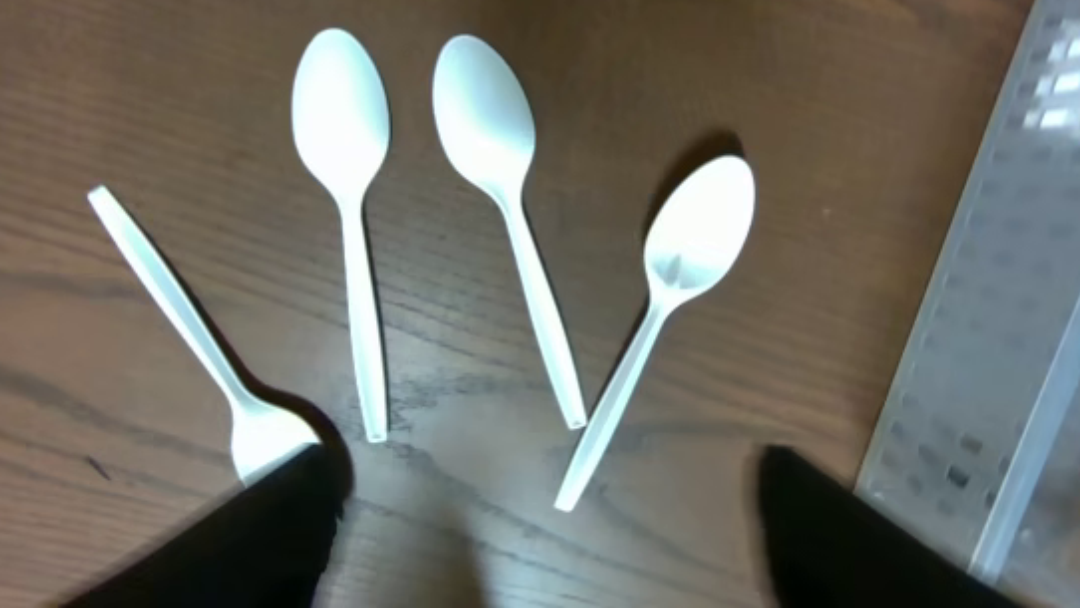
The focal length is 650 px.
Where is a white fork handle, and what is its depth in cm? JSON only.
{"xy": [140, 252], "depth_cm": 25.8}
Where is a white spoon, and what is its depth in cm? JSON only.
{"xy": [339, 92], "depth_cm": 25.1}
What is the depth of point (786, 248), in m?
0.275
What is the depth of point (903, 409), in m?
0.275
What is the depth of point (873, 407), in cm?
28.9
